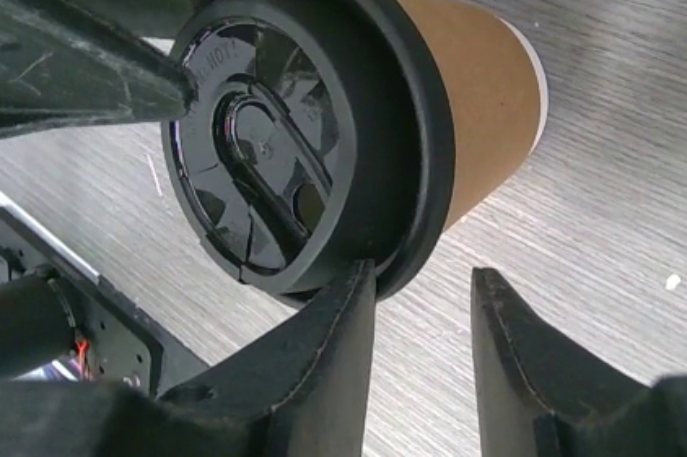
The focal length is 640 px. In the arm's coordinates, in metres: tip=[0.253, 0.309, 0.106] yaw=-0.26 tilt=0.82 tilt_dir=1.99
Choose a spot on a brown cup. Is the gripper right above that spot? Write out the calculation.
Brown cup: at (492, 75)
Spot straight below the gripper: (420, 282)
Gap right in the picture ≈ -0.007 m (measured parallel to the ground, though from here the point appears right of the landing spot)
Gap up in the picture ≈ 0.046 m
Picture right, in the arm's axes = (cos(yaw), sin(yaw)) = (cos(-0.26), sin(-0.26)) = (0.966, -0.257)
Picture up, in the arm's axes = (-sin(yaw), cos(yaw)) = (0.257, 0.966)
Move = gap right × picture right + gap up × picture up = -0.007 × (0.966, -0.257) + 0.046 × (0.257, 0.966) = (0.005, 0.046) m
Goal = tip + move = (0.253, 0.309) + (0.005, 0.046) = (0.258, 0.355) m
Distance to move = √(0.005² + 0.046²) = 0.046 m
Lined up (within 0.02 m)? 0.046 ≥ 0.02, so no
